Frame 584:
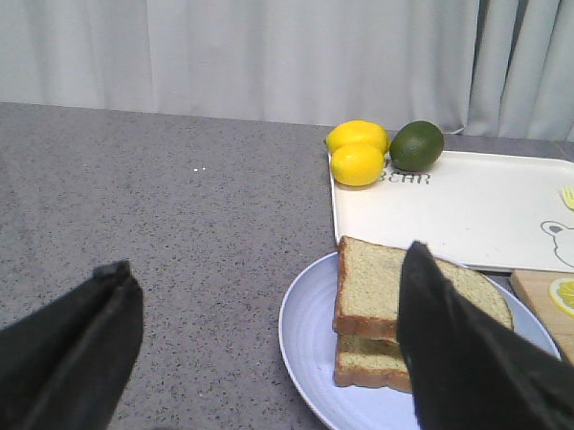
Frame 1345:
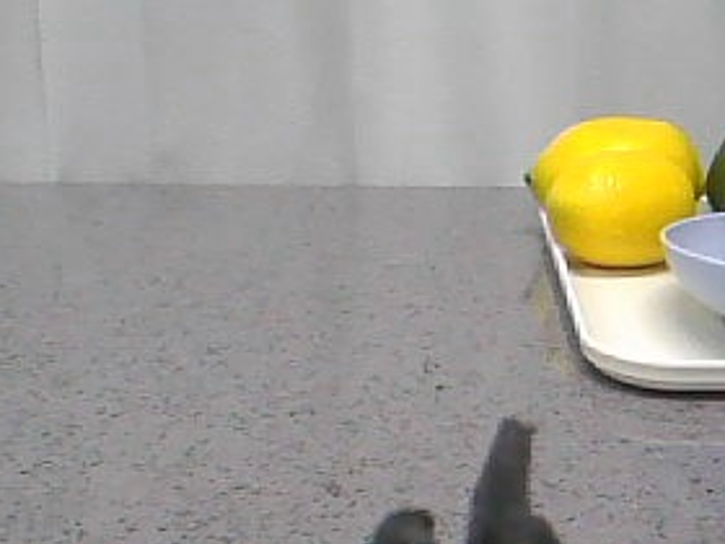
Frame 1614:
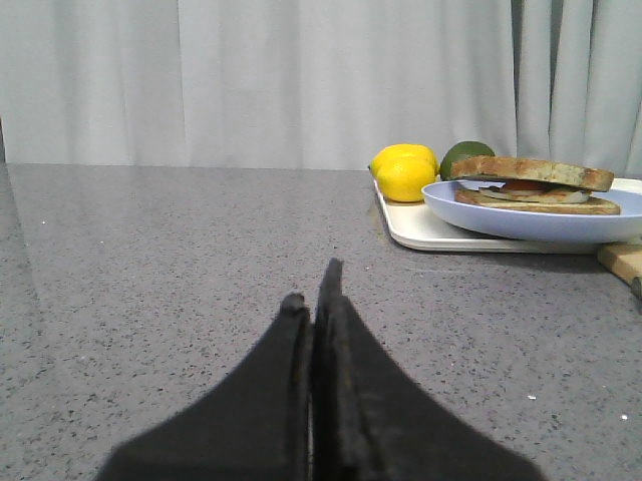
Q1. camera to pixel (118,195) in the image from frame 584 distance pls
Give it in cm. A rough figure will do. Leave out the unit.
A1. 58

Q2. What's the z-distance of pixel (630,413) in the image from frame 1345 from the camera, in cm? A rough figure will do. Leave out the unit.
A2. 43

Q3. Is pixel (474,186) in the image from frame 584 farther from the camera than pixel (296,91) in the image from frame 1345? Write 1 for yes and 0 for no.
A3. 0

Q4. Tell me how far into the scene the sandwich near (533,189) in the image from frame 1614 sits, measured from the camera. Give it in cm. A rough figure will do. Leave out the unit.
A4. 49

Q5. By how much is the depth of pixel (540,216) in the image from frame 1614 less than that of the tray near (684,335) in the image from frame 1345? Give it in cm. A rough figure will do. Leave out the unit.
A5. 10

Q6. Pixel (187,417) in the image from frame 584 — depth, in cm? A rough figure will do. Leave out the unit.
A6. 35

